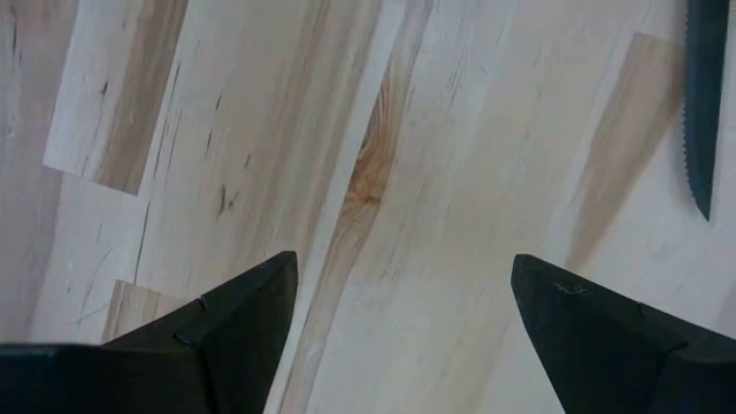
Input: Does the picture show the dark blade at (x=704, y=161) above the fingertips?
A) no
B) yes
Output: B
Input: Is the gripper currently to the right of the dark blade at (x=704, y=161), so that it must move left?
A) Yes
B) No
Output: B
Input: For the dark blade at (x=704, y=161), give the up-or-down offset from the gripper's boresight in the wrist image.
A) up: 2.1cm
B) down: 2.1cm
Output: A
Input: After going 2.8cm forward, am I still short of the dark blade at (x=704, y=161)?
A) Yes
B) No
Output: A
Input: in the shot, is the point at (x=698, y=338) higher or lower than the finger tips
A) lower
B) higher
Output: A
